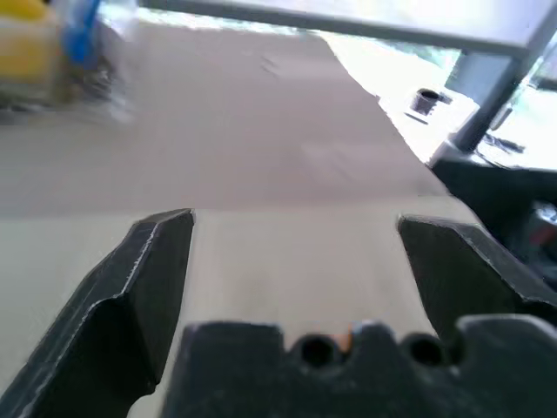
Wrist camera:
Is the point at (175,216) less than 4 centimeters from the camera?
no

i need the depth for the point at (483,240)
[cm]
7 centimeters

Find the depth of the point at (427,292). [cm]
9 centimeters

